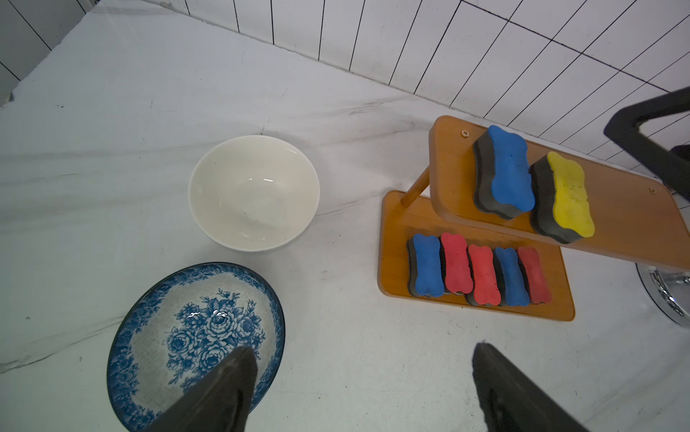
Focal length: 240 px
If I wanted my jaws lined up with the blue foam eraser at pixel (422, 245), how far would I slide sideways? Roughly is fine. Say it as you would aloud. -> right by eight centimetres
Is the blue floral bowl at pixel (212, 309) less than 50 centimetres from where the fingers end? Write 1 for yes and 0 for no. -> 1
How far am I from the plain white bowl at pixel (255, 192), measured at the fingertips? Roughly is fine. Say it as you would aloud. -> twenty-four centimetres
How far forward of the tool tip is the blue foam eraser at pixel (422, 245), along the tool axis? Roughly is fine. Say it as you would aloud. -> nineteen centimetres
